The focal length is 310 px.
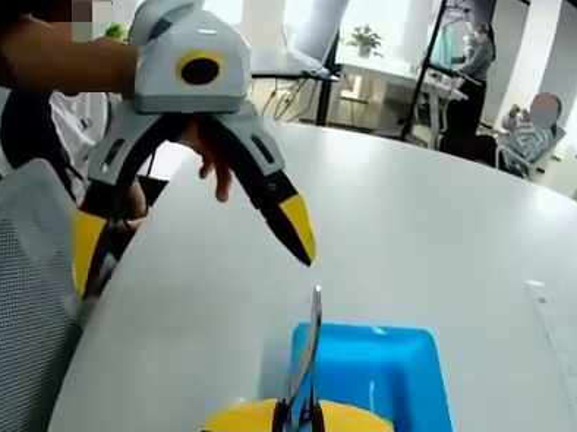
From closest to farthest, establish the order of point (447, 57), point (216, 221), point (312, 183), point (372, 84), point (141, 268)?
point (141, 268), point (216, 221), point (312, 183), point (447, 57), point (372, 84)

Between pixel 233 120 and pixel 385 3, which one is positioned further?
pixel 385 3

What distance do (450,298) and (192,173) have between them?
432mm

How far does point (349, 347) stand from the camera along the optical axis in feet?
0.796

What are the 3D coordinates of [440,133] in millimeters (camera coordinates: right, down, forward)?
(1131, -660, 2102)

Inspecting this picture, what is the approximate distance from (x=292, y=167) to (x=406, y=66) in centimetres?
256.4

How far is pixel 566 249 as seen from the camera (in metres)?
0.474

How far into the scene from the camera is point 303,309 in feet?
1.006

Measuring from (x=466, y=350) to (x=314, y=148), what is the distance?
472mm

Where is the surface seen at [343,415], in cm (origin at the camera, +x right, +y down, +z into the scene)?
(1.8, 6.5, 8.6)

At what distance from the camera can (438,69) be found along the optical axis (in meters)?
1.530

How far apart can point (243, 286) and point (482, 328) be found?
0.949 ft

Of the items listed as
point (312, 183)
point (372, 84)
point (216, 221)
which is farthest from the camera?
point (372, 84)

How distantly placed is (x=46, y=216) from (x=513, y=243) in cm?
69.1

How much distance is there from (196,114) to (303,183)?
0.992ft

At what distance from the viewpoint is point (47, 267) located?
0.805ft

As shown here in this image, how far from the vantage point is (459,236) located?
445 mm

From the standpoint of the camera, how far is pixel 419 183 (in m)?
0.564

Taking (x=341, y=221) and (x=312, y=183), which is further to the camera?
(x=312, y=183)

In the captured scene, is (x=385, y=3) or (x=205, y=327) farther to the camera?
(x=385, y=3)

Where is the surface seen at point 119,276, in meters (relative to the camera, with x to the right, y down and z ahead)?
(-0.195, 0.062, 0.312)

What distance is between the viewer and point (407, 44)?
3.226 metres

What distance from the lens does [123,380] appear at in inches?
8.61
